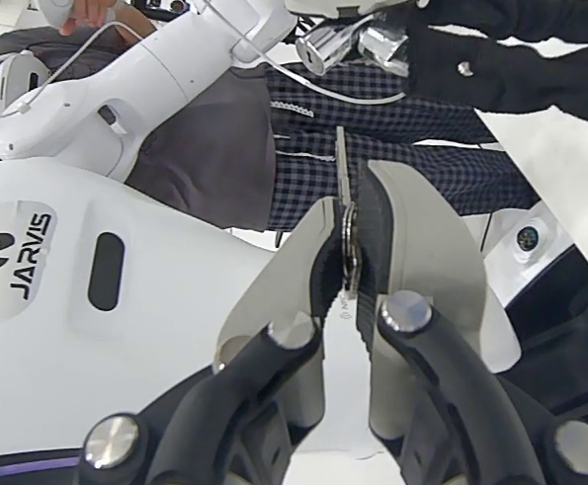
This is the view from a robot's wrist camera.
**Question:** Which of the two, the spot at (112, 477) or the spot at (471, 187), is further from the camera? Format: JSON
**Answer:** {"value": "spot at (471, 187)"}

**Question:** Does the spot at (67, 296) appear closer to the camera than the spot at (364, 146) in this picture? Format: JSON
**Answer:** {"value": true}

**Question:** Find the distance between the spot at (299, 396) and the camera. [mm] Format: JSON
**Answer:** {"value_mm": 85}

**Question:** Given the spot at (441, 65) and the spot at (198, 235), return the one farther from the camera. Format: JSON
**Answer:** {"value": "spot at (198, 235)"}

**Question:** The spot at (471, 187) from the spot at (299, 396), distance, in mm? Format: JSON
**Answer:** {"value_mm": 976}

